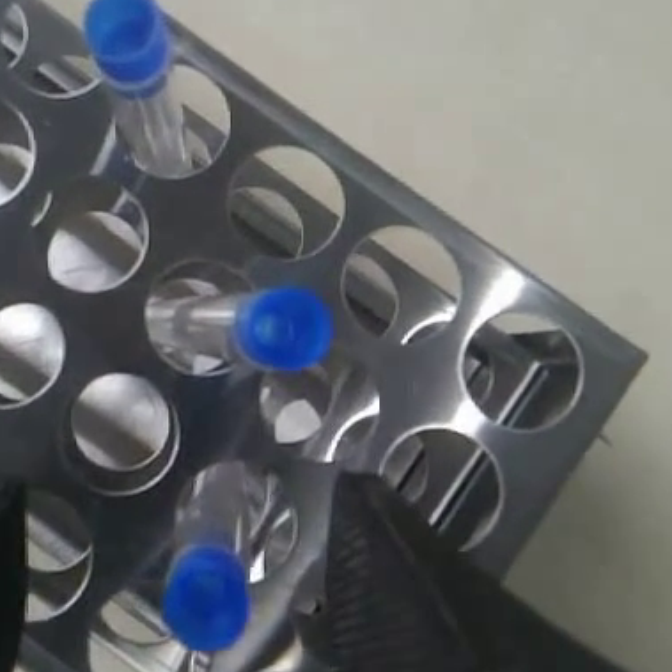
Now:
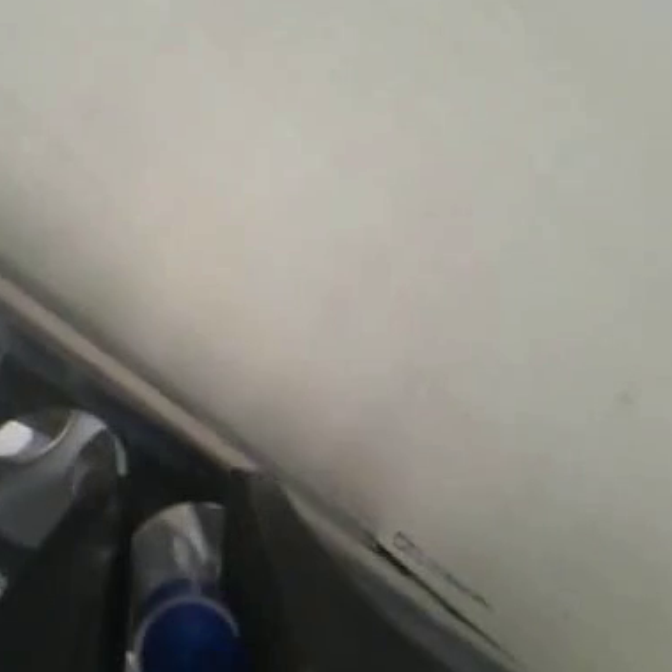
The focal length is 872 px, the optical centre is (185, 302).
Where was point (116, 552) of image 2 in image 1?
on the gripper
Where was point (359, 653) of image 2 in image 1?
on the gripper
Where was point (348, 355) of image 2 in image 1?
[417, 174]
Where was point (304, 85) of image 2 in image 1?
out of view
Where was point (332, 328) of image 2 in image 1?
[398, 149]
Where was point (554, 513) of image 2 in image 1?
out of view
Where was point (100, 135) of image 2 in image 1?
out of view
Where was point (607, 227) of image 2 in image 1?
out of view
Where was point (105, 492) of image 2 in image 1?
on the gripper
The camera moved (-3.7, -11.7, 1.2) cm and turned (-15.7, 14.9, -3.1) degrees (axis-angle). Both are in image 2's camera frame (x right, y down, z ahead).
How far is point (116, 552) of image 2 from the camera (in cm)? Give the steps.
Same point in image 1: it moves with the camera, so can't triangulate
Depth by eye ~ 9.3 cm
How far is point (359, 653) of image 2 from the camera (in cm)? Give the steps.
Same point in image 1: it moves with the camera, so can't triangulate
Depth by eye ~ 7.5 cm
